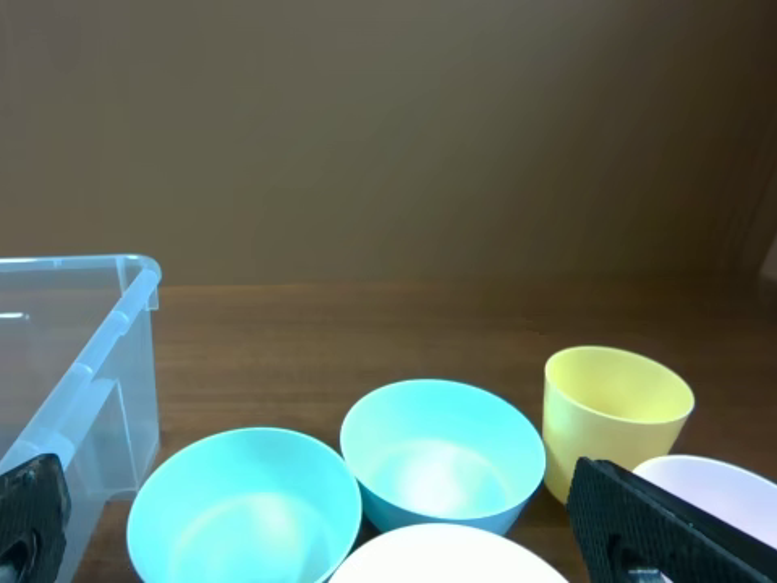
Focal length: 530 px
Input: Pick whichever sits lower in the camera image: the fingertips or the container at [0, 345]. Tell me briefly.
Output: In the camera image, the fingertips appear lower than the container at [0, 345].
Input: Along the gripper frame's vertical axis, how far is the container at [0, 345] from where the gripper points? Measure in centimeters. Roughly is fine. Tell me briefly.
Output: The gripper should go 11 cm down.
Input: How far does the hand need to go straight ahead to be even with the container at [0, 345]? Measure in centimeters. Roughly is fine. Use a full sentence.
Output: Projected onto the approach axis, the distance from the fingertips to the container at [0, 345] comes to 24 cm.
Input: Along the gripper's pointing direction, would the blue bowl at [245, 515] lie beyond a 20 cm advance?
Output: No
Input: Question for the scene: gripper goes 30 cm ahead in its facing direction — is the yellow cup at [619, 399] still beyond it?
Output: No
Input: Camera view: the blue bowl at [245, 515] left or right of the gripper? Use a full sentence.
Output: Horizontally, the blue bowl at [245, 515] is offset from the gripper to the left.
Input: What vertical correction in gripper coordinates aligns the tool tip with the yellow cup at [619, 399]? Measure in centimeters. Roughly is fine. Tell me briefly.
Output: The gripper should go 13 cm down.
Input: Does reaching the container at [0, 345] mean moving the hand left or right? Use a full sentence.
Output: For alignment with the container at [0, 345], the direction of travel is left.
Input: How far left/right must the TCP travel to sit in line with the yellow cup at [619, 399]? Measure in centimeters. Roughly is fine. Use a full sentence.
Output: With respect to the gripper tips, the lateral displacement of the yellow cup at [619, 399] is 18 cm to the right.
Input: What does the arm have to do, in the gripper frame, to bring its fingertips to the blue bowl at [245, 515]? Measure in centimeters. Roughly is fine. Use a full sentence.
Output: Move 5 cm to the left, 19 cm down and 16 cm forward.
